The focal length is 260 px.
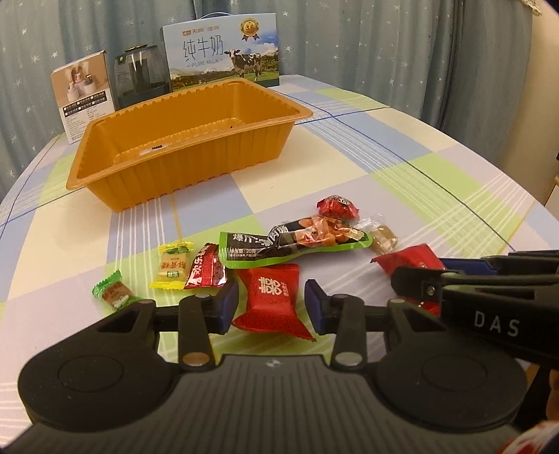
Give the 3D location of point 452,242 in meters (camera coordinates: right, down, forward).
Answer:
(0.171, 0.021, 0.204)

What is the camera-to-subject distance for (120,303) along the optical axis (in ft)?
0.517

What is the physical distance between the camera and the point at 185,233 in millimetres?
231

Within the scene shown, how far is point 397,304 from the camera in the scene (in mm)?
88

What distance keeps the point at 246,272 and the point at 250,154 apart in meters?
0.171

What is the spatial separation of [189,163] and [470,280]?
0.257m

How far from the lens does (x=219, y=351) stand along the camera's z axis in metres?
0.148

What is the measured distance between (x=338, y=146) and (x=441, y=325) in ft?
1.028

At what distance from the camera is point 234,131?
0.243 m

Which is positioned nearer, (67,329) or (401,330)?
(401,330)

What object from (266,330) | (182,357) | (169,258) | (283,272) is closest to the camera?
(182,357)

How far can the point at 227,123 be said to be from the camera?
41.1 centimetres

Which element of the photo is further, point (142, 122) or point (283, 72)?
point (283, 72)

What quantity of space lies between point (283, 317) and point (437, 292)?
0.087 metres

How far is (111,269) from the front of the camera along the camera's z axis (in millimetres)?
199

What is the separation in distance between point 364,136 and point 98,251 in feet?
1.273

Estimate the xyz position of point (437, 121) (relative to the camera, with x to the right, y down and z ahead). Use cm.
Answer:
(91.7, -55.9, 116.7)

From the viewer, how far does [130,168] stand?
0.220m

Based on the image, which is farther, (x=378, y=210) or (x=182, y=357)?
(x=378, y=210)

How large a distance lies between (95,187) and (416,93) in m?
1.298

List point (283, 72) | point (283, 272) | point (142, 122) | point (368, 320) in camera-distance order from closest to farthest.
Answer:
point (368, 320) → point (283, 272) → point (142, 122) → point (283, 72)

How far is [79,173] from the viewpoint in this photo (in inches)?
8.25

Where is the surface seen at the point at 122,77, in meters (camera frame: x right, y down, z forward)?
(-0.332, -0.318, 0.439)
